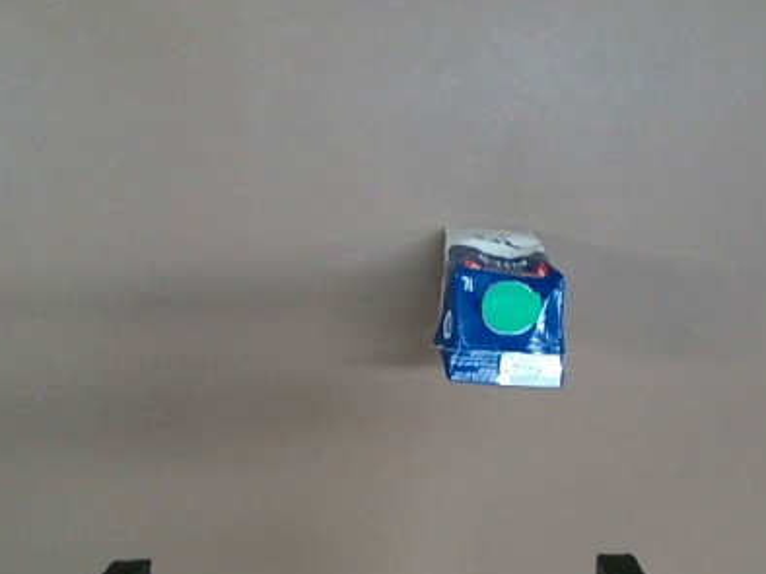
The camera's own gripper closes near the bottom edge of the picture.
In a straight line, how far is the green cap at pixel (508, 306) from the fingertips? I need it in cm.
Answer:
30.5
